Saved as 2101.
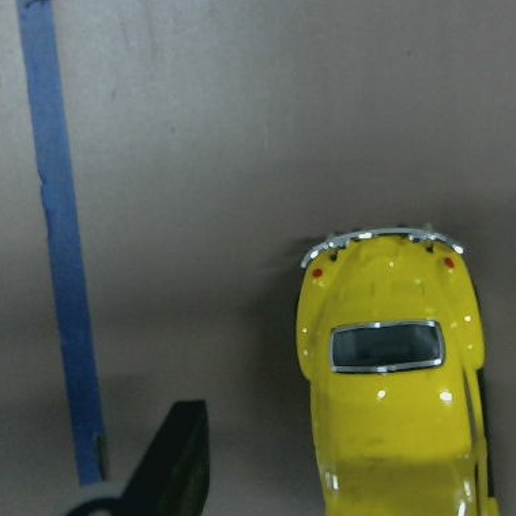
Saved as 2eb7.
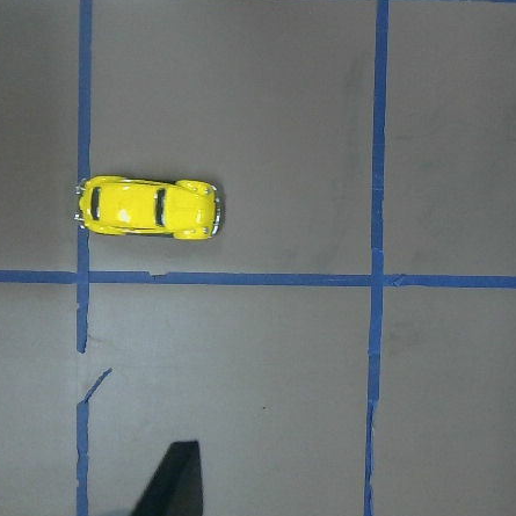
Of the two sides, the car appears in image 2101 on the right.
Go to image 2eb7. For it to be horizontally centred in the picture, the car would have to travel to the right.
